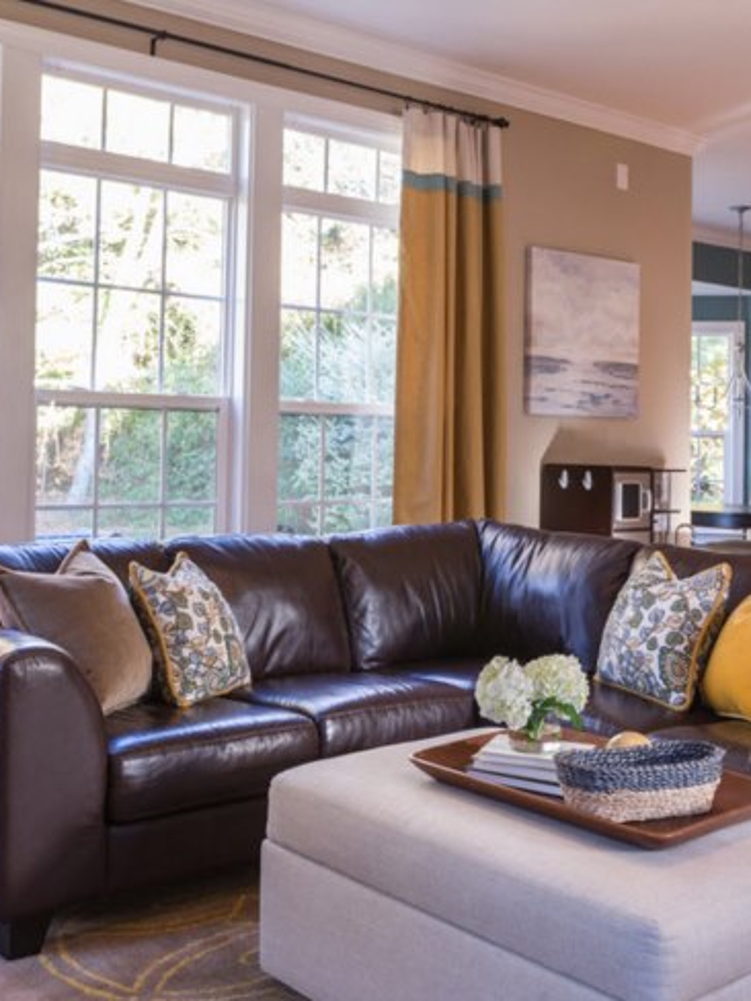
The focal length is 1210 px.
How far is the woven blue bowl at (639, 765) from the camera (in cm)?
199.9
